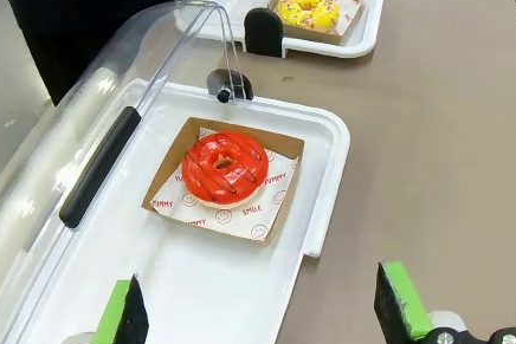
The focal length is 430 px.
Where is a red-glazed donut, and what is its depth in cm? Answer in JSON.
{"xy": [224, 167], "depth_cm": 46.0}
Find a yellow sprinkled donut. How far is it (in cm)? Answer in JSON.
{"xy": [311, 10], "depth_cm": 61.3}
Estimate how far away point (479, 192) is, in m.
0.446
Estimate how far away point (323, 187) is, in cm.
43.8
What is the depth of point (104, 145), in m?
0.271
